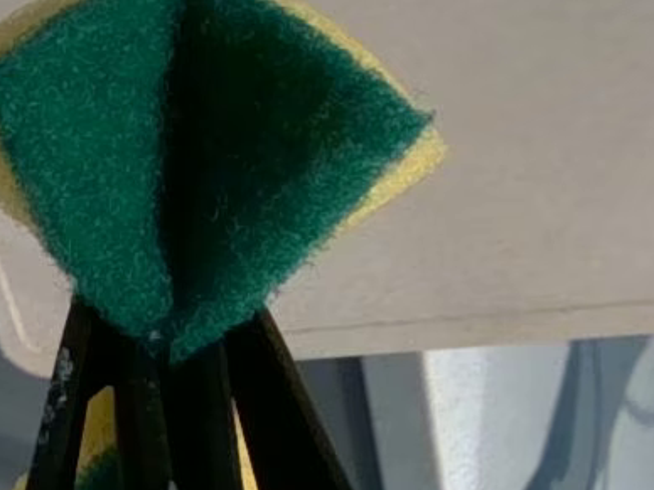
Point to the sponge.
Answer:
(176, 133)

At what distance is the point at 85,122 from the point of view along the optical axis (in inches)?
4.37

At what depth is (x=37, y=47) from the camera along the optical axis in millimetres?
111

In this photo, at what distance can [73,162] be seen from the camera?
0.110 metres

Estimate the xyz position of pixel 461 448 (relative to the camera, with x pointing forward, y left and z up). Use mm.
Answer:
(618, -69, -111)

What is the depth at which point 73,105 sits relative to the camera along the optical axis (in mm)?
111

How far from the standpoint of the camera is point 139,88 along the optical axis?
4.45 inches

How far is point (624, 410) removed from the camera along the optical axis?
2.538ft

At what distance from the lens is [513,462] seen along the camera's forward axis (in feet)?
2.179

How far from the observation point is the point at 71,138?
110 millimetres
